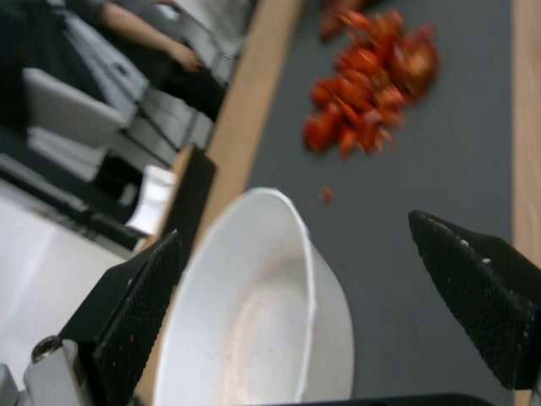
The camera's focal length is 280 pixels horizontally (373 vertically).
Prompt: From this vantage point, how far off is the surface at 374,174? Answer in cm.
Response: ~31.1 centimetres

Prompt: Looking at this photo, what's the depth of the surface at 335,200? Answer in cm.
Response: ~34.0 centimetres

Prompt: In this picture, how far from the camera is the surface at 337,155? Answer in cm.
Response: ~35.5 centimetres

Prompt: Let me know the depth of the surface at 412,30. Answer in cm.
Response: ~32.8 centimetres

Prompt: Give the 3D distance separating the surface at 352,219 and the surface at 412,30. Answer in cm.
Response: ~18.5 centimetres

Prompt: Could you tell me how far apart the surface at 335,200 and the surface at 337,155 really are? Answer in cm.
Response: ~4.6 centimetres

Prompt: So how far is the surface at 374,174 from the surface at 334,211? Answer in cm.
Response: ~5.7 centimetres

